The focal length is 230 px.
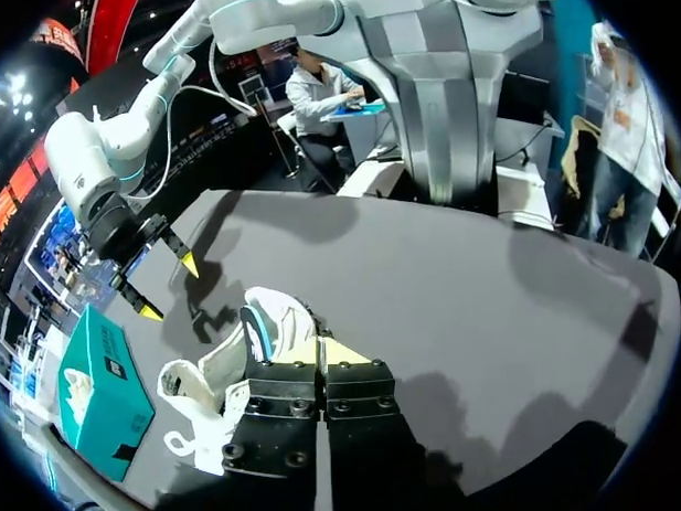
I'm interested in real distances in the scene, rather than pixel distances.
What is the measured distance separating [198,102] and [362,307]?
2.625 meters

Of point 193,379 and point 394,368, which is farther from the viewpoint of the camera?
point 394,368

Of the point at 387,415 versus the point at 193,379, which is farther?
the point at 193,379

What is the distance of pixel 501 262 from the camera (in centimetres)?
29.1

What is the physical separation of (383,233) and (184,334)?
0.433 meters

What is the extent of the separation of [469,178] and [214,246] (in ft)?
2.532

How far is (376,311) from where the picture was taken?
0.308 metres

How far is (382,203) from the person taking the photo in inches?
17.88

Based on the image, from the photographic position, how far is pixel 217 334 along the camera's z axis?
35.4 centimetres

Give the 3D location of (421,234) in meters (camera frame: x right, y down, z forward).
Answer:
(0.135, -0.035, 0.374)

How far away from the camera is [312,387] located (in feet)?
0.246

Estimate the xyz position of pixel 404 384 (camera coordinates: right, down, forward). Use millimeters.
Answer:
(75, 149, 234)

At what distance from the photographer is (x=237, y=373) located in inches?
9.37

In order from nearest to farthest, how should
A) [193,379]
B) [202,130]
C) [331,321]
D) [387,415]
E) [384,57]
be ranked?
[387,415]
[193,379]
[331,321]
[384,57]
[202,130]

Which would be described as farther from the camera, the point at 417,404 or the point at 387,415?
the point at 417,404

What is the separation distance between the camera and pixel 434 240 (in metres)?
0.358

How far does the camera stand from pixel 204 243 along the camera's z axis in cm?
57.1

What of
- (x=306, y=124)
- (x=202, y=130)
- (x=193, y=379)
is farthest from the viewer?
(x=202, y=130)

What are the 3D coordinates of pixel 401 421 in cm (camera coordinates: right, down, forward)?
(2.1, 5.5, 6.1)

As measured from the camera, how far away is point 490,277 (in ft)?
0.926

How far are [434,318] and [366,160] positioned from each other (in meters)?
0.932

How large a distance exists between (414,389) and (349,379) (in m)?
0.198

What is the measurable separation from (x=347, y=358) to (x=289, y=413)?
0.037 metres
